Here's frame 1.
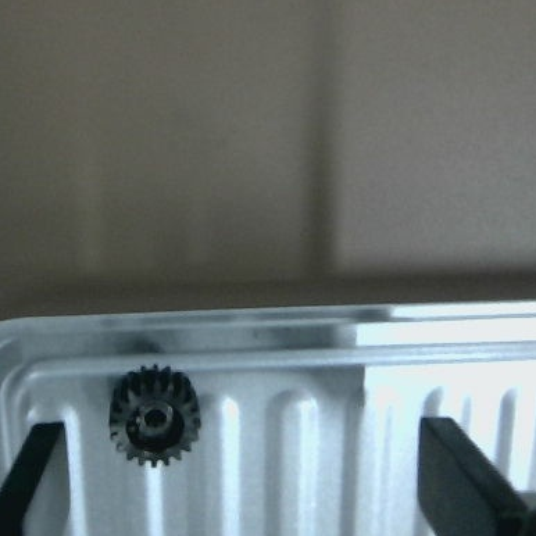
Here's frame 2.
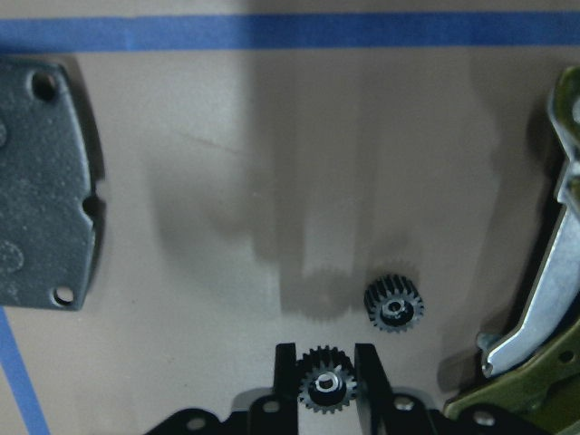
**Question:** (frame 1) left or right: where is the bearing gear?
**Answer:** Left.

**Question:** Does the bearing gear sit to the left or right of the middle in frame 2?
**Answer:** Right.

